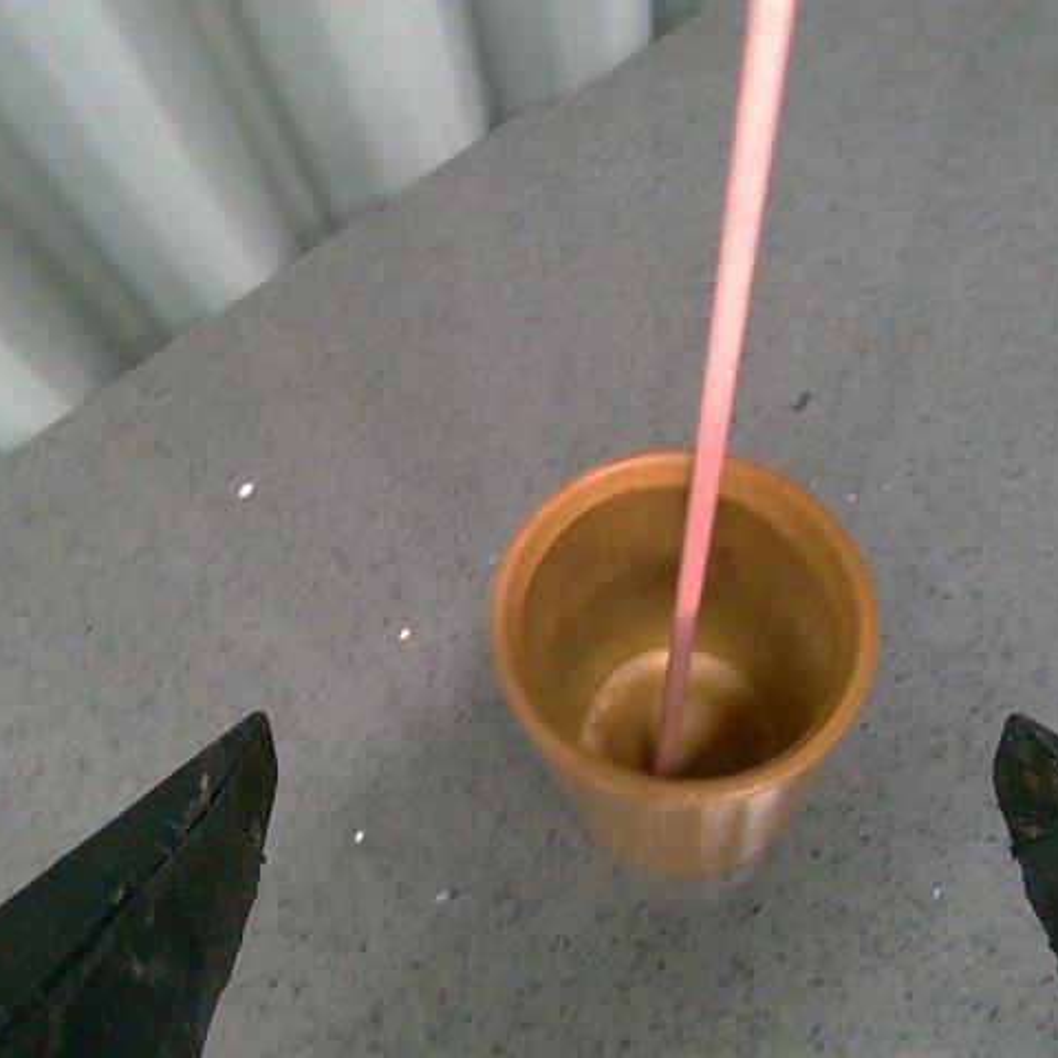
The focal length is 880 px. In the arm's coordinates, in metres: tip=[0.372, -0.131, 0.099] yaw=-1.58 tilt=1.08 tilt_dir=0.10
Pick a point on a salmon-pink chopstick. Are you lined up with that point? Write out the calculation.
Salmon-pink chopstick: at (750, 188)
Going straight down, the gripper lands at: (688, 945)
Error right in the image ≈ 0.028 m
Error up in the image ≈ 0.111 m
Image right, in the arm's axes = (cos(yaw), sin(yaw)) = (cos(-1.58), sin(-1.58)) = (-0.009, -1.000)
Image up, in the arm's axes = (-sin(yaw), cos(yaw)) = (1.000, -0.009)
Move = error right × image right + error up × image up = 0.028 × (-0.009, -1.000) + 0.111 × (1.000, -0.009) = (0.111, -0.029) m
Goal = tip + move = (0.372, -0.131) + (0.111, -0.029) = (0.483, -0.160) m
Length of the move = √(0.111² + (-0.029)²) = 0.115 m
Lined up (within 0.02 m)? 0.115 ≥ 0.02, so no
